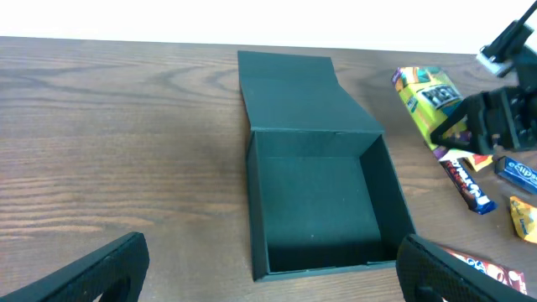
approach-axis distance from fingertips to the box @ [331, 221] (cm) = 24.8
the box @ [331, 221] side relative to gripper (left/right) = right
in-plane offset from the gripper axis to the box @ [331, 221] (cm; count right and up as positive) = (9.0, -20.0)
